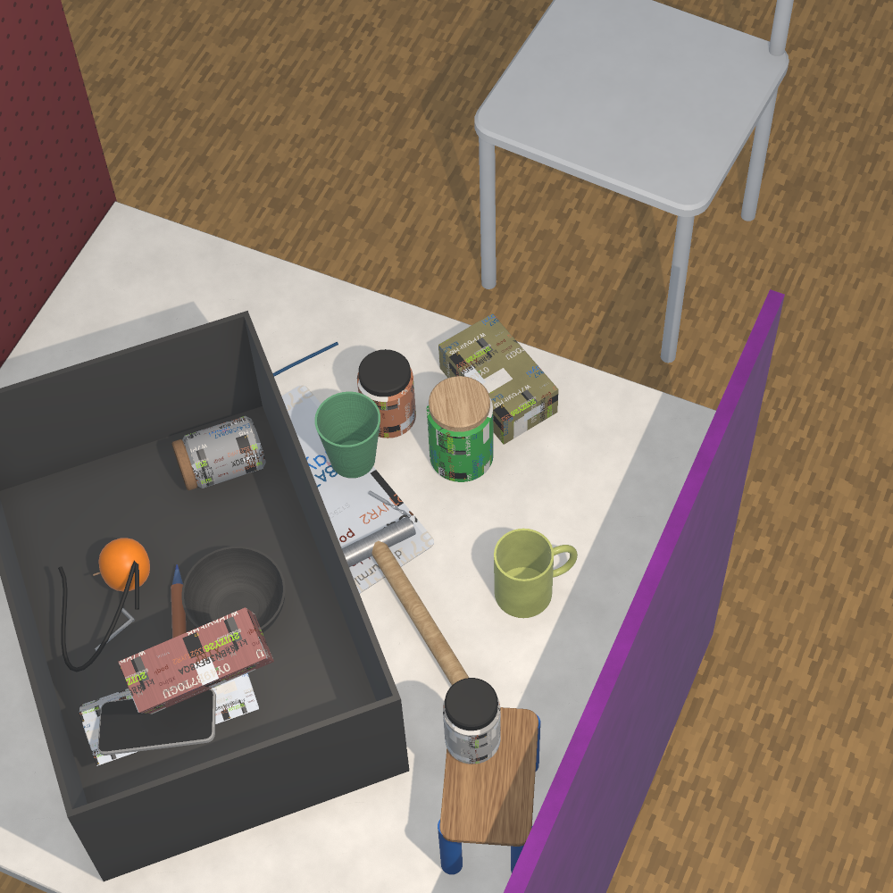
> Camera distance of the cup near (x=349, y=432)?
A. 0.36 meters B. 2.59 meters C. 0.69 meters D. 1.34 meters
B
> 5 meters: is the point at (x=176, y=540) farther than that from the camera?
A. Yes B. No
B
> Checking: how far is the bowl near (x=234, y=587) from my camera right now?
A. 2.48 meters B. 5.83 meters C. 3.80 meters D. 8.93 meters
A
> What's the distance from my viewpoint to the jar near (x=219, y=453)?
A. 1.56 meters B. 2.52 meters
B
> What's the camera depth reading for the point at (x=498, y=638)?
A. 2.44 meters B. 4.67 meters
A
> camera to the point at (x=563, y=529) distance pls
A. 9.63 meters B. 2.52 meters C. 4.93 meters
B
